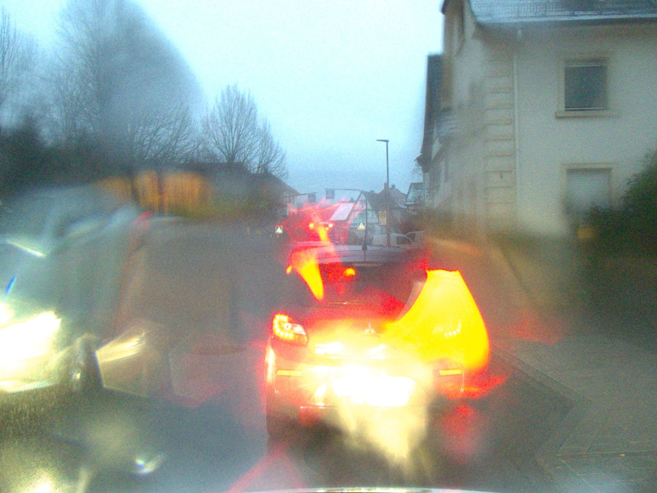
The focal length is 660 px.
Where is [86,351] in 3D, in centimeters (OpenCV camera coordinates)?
(-245, 101, 676)

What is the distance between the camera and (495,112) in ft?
54.3

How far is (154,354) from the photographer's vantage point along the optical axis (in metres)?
9.43

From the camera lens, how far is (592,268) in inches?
621

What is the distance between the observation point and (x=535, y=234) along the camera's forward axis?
1645 centimetres

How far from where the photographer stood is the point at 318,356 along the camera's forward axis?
16.0 ft

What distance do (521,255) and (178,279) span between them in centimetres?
1327

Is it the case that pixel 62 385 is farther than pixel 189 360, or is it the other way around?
pixel 189 360

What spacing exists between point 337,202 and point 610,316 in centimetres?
5153

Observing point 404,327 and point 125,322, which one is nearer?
point 404,327

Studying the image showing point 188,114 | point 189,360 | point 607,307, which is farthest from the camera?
point 188,114

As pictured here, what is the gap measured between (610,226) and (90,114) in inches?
842

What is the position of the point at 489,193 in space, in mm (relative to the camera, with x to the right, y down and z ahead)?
(4101, -1289, 16755)

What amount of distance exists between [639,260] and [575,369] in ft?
26.6

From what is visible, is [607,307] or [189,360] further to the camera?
[607,307]

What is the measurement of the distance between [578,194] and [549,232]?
120 centimetres

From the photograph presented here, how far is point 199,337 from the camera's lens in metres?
10.6

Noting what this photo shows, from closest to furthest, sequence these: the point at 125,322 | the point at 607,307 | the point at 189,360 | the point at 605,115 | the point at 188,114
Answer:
the point at 125,322 → the point at 189,360 → the point at 607,307 → the point at 605,115 → the point at 188,114

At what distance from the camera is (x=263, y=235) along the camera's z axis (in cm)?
7231

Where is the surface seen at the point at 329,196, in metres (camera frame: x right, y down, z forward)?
(0.12, -4.50, 63.43)

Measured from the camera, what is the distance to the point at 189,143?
30.3 m

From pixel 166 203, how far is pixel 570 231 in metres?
17.7

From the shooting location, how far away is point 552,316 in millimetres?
12297
